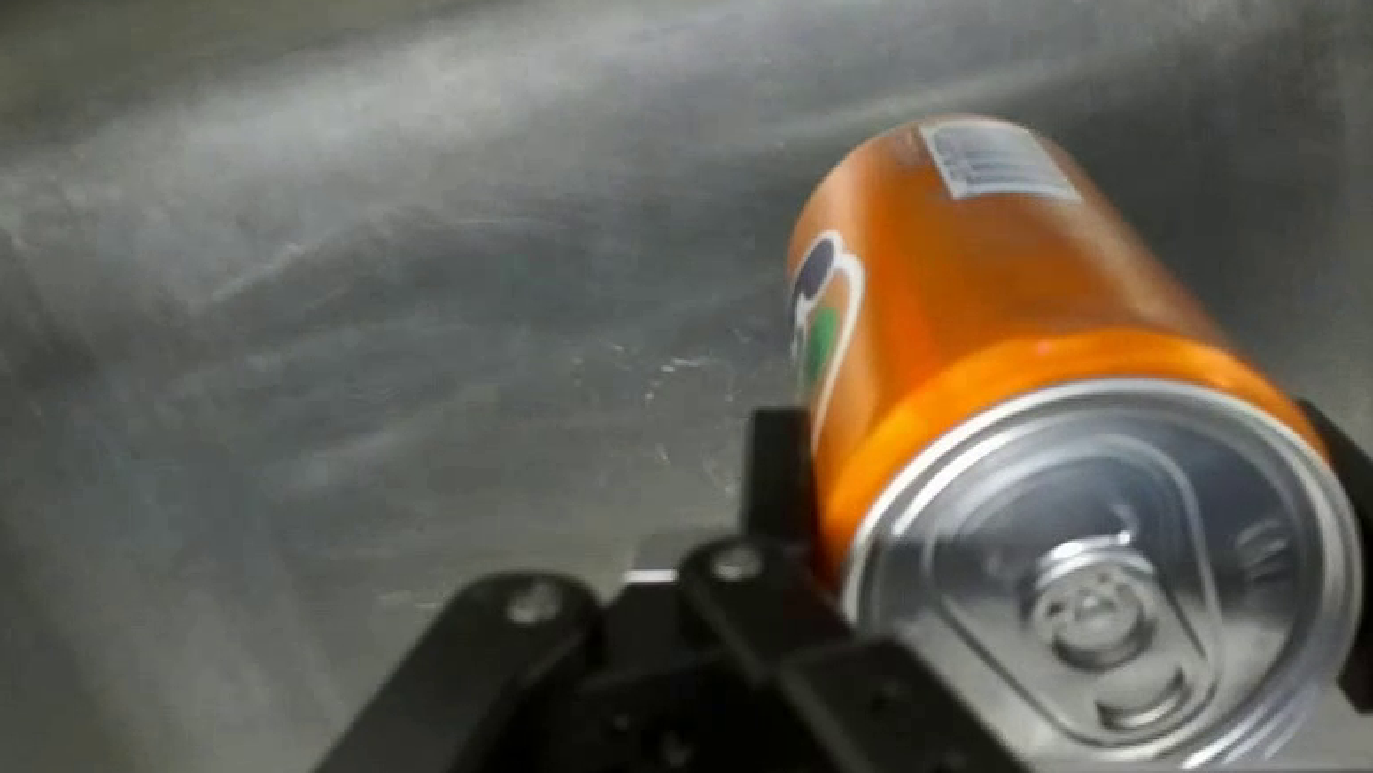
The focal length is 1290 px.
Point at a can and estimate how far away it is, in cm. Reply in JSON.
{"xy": [1086, 523], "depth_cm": 13.6}
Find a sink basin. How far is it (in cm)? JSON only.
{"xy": [220, 227], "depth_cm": 31.5}
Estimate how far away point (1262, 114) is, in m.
0.30
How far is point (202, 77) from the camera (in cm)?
30.0
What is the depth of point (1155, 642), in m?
0.14
